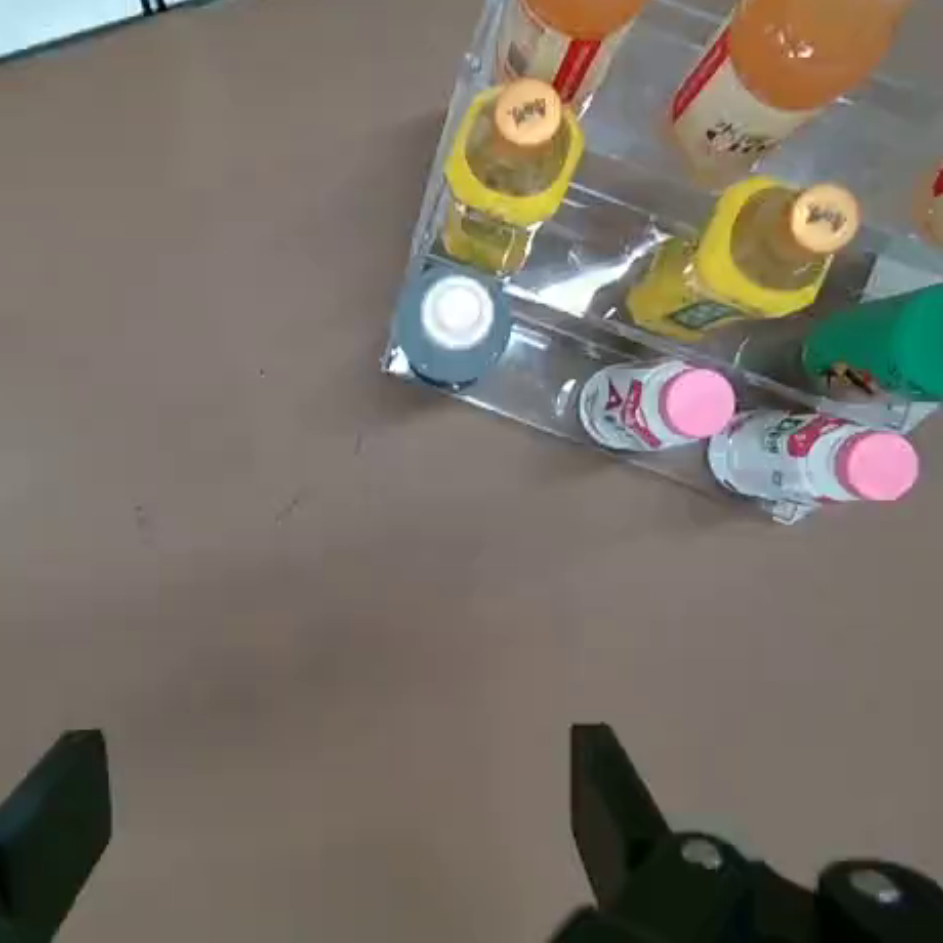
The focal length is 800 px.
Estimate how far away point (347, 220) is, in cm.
65.1
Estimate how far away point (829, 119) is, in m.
0.44
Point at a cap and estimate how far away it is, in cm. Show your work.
Position in the image: (700, 394)
Opposite edges: (661, 403), (734, 403)
Span in the image = 734 − 661 = 73 px
True span ≈ 4.2 cm
Depth = focal length × true span / span in the image = 800 × 4.2 / 73 = 46.0 cm
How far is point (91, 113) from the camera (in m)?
0.66
